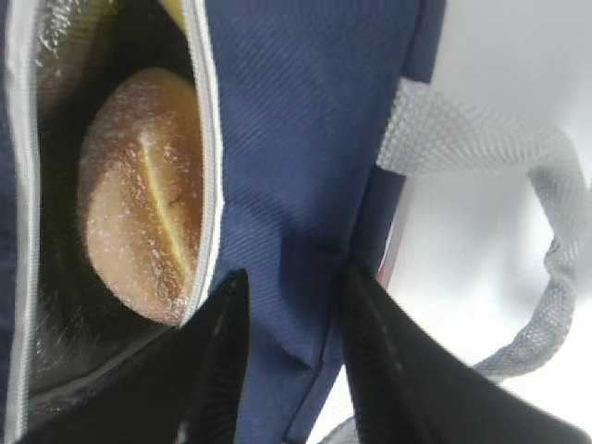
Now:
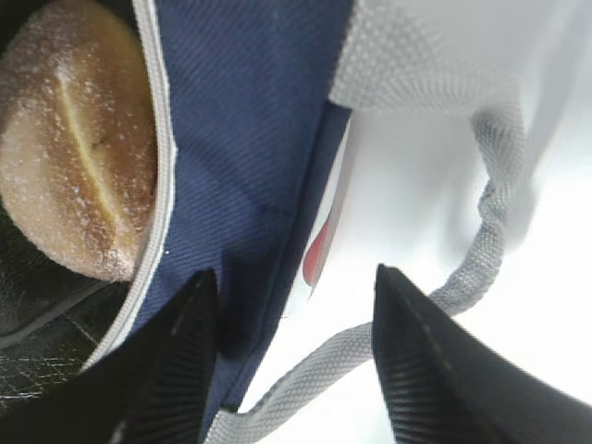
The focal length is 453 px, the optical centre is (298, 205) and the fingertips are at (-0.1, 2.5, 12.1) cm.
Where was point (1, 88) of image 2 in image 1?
[91, 152]
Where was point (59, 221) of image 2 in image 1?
[136, 271]
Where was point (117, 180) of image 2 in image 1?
[189, 235]
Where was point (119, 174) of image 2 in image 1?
[191, 229]
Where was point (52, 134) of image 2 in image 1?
[134, 193]
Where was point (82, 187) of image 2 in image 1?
[158, 240]
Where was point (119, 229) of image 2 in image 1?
[188, 279]
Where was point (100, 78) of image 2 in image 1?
[178, 142]
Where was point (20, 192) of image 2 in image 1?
[103, 244]
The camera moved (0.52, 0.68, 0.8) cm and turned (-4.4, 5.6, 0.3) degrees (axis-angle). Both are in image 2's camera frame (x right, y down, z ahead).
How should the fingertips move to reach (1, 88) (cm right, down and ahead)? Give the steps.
Match in image 1: (91, 152)
Lens distortion: small
With the camera's turn undone = (91, 152) rotated by (4.4, -5.6, -0.3) degrees = (31, 114)
Parallax in x = 31 − 1 = 30 px
Pixels from centre = 31 − 298 = -267 px
Depth = (focal length × move right − pixels from centre × move ahead) ÷ parallax = (453 × 0.52 − (-267) × 0.8) ÷ 30 = (235.56 − (-213.6)) ÷ 30 = 449.16 ÷ 30 = 15.0 cm
Right of the camera ≈ -9.7 cm
Down from the camera ≈ -3.8 cm
Offset = (right, down, depth) − fingertips = (-9.7, -3.8, 15.0) − (-0.1, 2.5, 12.1) = (-9.6, -6.3, 2.9) cm
Between the fingers? no
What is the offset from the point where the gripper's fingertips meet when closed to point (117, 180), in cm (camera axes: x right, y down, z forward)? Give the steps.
Match in image 1: (189, 235)
Lens distortion: small
With the camera's turn undone = (189, 235) rotated by (4.4, -5.6, -0.3) degrees = (141, 201)
Parallax in x = 141 − 117 = 24 px
Pixels from centre = 141 − 298 = -157 px
Depth = (focal length × move right − pixels from centre × move ahead) ÷ parallax = (453 × 0.52 − (-157) × 0.8) ÷ 24 = (235.56 − (-125.6)) ÷ 24 = 361.16 ÷ 24 = 15.0 cm
Right of the camera = (x − centre x) × depth ÷ focal length = (117 − 298) × 15.0 ÷ 453 = -6.0 cm
Down from the camera = (y − centre y) × depth ÷ focal length = (180 − 205) × 15.0 ÷ 453 = -0.8 cm
Offset = (right, down, depth) − fingertips = (-6.0, -0.8, 15.0) − (-0.1, 2.5, 12.1) = (-5.9, -3.3, 2.9) cm
Between the fingers? no
